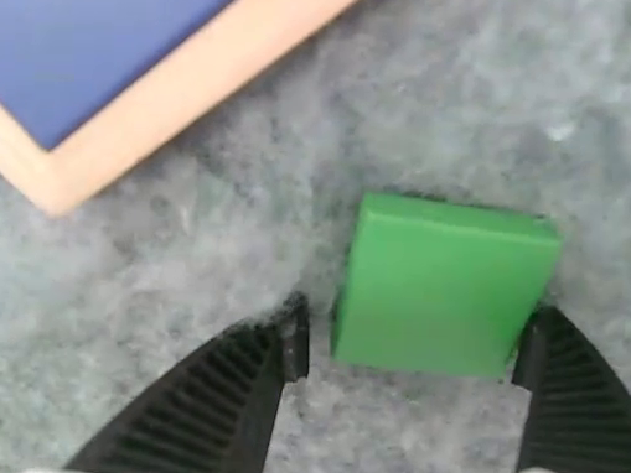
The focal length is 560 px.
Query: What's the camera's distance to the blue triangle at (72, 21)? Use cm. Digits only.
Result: 8.4
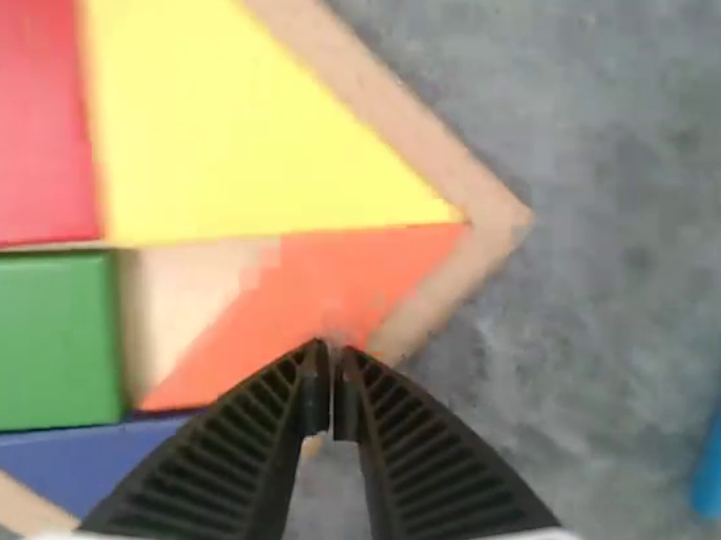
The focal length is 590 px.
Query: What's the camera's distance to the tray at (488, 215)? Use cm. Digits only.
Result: 12.1
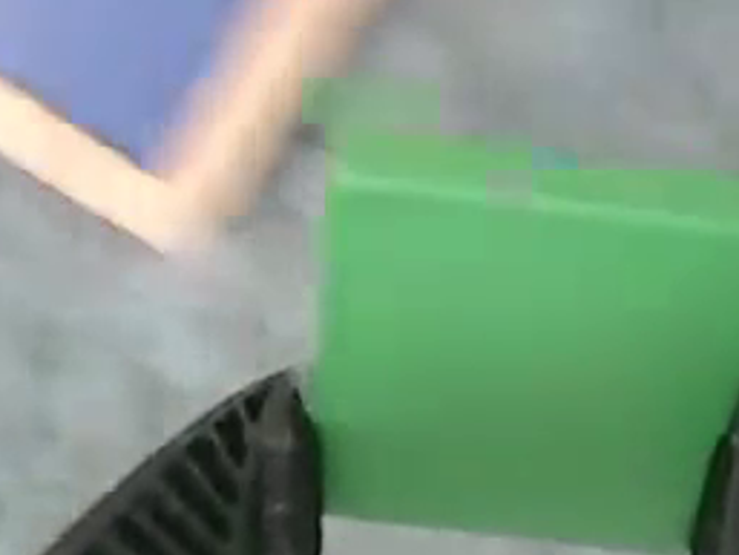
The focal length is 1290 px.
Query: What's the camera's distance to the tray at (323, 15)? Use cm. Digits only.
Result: 19.4
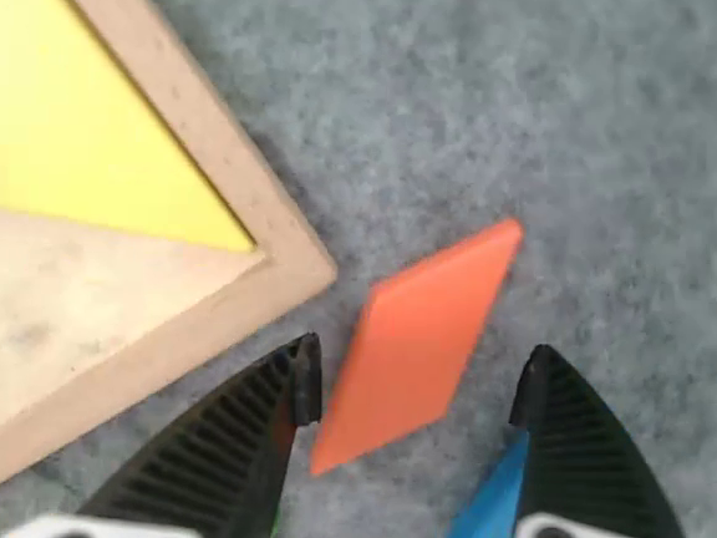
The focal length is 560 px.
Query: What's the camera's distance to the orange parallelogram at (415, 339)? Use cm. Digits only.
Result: 12.4
